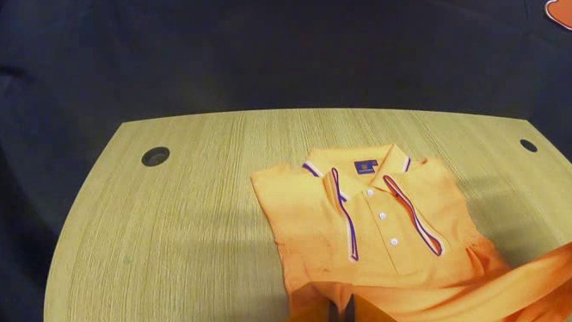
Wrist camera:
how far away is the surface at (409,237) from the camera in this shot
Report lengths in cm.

32.1 cm

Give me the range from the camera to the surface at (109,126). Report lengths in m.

0.555 m

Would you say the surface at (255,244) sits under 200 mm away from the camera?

no

